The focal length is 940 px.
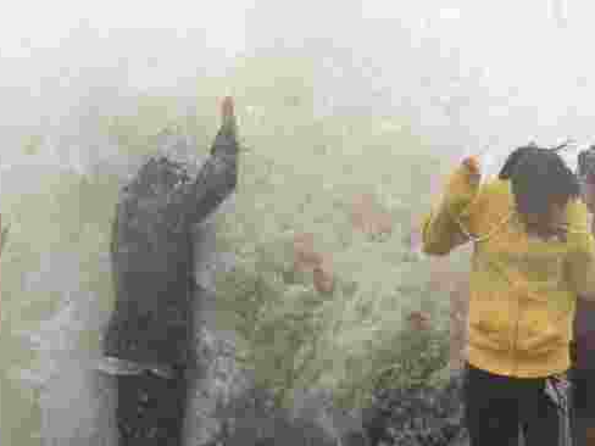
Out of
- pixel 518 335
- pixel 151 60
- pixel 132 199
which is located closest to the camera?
pixel 518 335

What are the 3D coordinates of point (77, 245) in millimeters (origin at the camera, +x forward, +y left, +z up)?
(5146, 1220, -123)

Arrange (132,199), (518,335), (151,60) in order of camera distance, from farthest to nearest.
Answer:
(151,60), (132,199), (518,335)

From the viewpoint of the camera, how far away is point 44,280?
5065mm

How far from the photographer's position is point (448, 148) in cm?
581

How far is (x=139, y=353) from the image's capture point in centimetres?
460

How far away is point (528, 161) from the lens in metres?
3.65

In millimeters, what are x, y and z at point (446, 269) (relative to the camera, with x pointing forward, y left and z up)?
(5058, -784, -251)

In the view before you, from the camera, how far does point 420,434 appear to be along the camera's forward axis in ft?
15.6

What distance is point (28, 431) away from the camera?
194 inches

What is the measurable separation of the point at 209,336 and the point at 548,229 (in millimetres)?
1910

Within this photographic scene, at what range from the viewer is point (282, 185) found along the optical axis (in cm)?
519

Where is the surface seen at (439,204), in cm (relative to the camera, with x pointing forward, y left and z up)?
(377, -55, 7)

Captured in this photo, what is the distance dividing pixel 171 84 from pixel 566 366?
2.96m

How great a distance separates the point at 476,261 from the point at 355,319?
1143 mm

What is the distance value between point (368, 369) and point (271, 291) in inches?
25.2

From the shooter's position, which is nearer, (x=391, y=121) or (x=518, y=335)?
(x=518, y=335)

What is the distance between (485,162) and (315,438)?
7.46 ft

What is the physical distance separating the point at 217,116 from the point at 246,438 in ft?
6.08

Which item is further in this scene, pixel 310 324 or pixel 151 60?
pixel 151 60

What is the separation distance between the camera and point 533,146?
3729 millimetres

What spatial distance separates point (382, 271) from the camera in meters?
4.97

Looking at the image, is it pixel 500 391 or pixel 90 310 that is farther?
pixel 90 310
